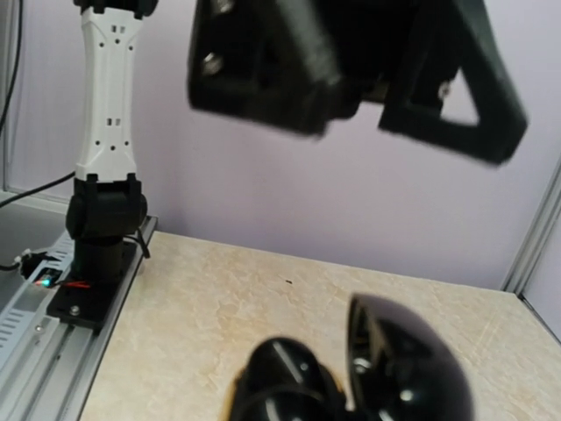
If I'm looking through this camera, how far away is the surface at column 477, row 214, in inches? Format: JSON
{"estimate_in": 32.5}

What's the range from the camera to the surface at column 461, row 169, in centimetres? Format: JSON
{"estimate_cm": 78.4}

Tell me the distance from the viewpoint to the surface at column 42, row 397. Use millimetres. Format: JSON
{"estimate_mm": 376}

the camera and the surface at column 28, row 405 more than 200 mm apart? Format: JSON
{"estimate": true}

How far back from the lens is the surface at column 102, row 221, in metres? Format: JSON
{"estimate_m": 0.487}

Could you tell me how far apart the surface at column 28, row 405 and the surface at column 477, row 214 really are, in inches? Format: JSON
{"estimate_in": 31.2}

